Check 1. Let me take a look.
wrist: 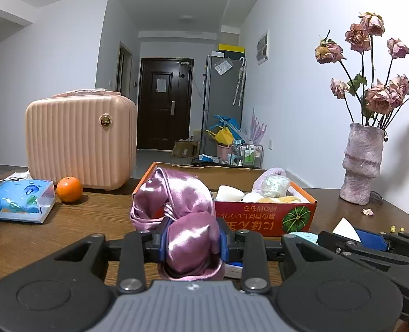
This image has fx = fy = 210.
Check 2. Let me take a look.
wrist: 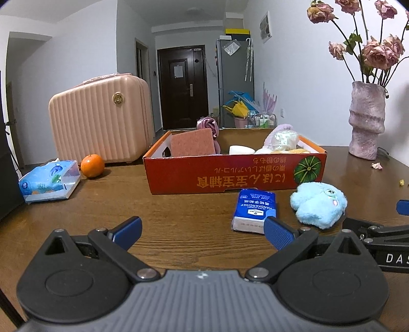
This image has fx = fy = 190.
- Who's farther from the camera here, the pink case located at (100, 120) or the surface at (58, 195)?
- That would be the pink case located at (100, 120).
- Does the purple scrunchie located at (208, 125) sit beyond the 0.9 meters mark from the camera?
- no
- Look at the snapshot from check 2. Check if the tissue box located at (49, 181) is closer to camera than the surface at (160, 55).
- yes
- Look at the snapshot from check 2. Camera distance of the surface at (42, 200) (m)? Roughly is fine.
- That's 0.3 meters.
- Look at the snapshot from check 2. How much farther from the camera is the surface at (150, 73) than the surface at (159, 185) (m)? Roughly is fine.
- Close to 3.4 meters.
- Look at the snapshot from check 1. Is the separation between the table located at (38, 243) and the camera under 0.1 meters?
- no
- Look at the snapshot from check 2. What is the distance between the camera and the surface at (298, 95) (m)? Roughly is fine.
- 1.3 meters, roughly.
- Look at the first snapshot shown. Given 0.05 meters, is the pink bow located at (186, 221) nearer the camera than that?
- no
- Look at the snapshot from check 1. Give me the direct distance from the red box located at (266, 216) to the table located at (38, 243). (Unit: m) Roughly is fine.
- 0.4 meters or so.
